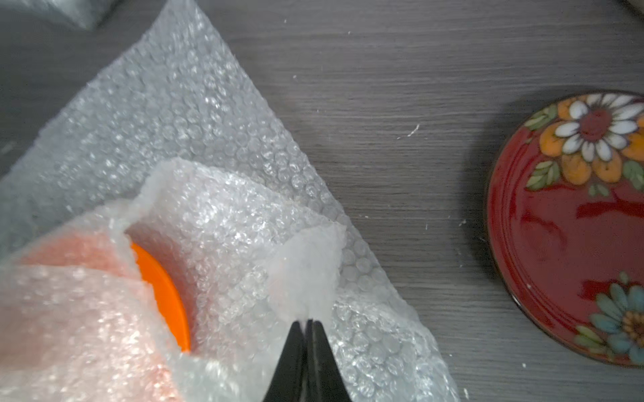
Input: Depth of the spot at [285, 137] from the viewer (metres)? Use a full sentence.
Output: The spot at [285, 137] has a depth from the camera of 0.165 m.
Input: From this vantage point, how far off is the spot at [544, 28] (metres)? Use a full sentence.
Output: Along the camera's viewing axis, the spot at [544, 28] is 0.167 m out.
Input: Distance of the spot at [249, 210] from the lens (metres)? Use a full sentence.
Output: Measured from the camera, the spot at [249, 210] is 0.144 m away.
